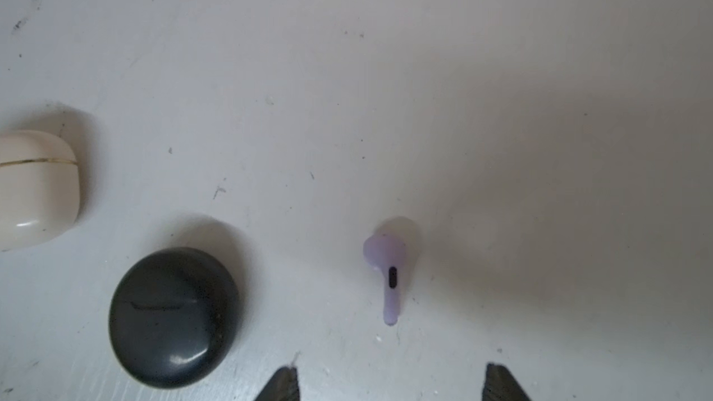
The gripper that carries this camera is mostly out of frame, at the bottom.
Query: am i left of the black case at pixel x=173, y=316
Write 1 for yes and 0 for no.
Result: 0
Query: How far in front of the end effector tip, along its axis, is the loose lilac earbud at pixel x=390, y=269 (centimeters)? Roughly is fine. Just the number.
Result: 5
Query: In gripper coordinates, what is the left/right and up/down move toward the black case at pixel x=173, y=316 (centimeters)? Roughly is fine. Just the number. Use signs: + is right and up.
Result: -8, -2
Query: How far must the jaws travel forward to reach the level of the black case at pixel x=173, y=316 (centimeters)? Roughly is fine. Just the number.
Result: 4
